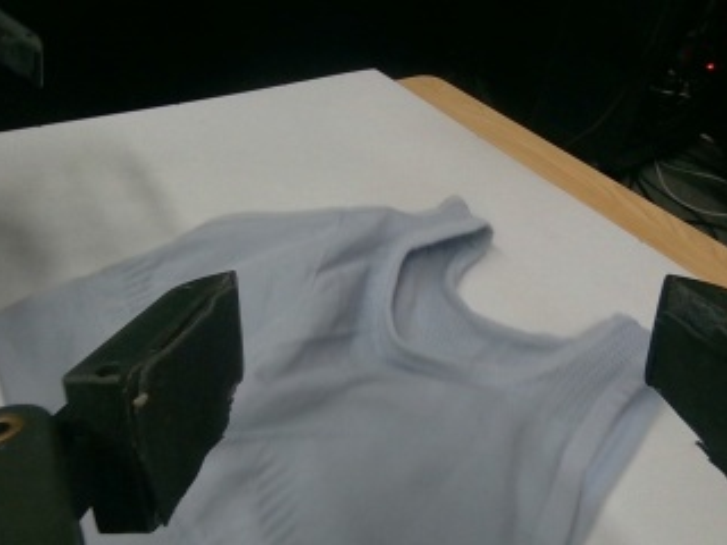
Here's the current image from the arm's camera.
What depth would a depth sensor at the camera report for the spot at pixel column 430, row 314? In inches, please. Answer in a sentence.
Seen from the camera, the spot at pixel column 430, row 314 lies at a depth of 12.1 inches.
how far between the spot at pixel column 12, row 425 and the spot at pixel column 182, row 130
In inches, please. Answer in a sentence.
Measured point to point, the spot at pixel column 12, row 425 and the spot at pixel column 182, row 130 are 19.0 inches apart.
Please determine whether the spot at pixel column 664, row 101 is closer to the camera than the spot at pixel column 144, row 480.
No
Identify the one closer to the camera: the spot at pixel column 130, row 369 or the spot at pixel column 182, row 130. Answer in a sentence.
Comparing how far the spot at pixel column 130, row 369 and the spot at pixel column 182, row 130 are from the camera, the nearer is the spot at pixel column 130, row 369.
